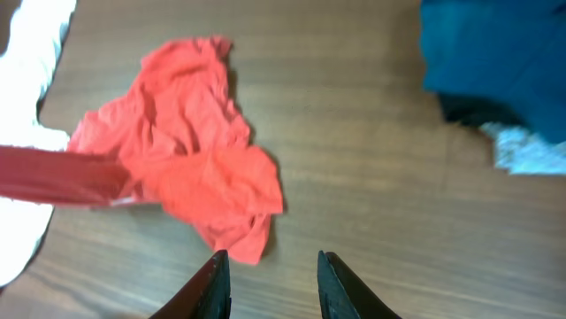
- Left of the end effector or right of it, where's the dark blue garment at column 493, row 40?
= right
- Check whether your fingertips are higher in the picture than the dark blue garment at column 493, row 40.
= no
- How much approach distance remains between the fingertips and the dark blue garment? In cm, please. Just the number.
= 26.6
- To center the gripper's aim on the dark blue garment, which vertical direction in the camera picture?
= up
